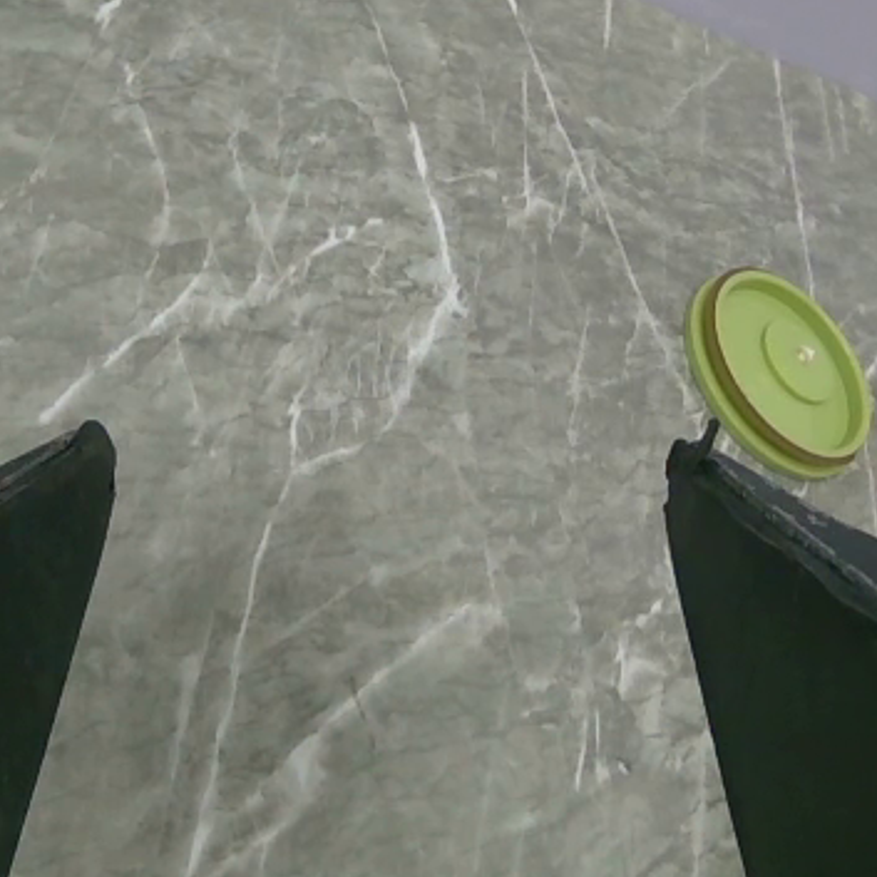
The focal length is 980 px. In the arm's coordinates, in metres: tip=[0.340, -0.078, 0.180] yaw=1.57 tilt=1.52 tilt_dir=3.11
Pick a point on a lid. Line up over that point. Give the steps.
Lid: pixel (778, 371)
Spot straight below the gripper: (109, 711)
Offset right in the image ≈ 0.285 m
Offset up in the image ≈ 0.199 m
Image right, in the arm's axes = (cos(yaw), sin(yaw)) = (cos(1.57), sin(1.57)) = (0.001, 1.000)
Image up, in the arm's axes = (-sin(yaw), cos(yaw)) = (-1.000, 0.001)
Move = offset right · image right + offset up · image up = 0.285 · (0.001, 1.000) + 0.199 · (-1.000, 0.001) = (-0.199, 0.285) m
Goal = tip + move = (0.340, -0.078) + (-0.199, 0.285) = (0.141, 0.207) m
Length of the move = √((-0.199)² + 0.285²) = 0.348 m
Lined up already (within 0.02 m)? 0.348 ≥ 0.02, so no
